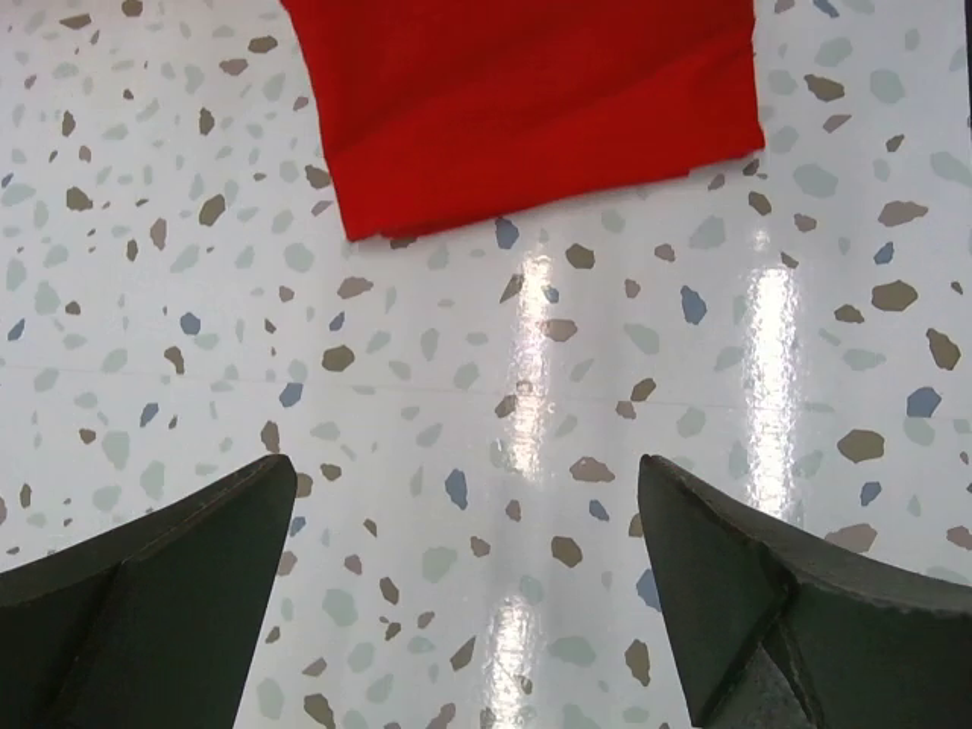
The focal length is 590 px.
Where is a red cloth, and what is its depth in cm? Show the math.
Location: (467, 113)
Opposite edges: (321, 119), (754, 87)
Size in the image = sqrt((754 - 321)**2 + (119 - 87)**2) = 434 px
Actual size ~ 23.1 cm
Distance from the camera = focal length * actual size / size in the image = 590 * 23.1 / 434 = 31.4 cm
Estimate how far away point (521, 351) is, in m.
0.301
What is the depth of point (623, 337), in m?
0.292
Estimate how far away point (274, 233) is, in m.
0.345
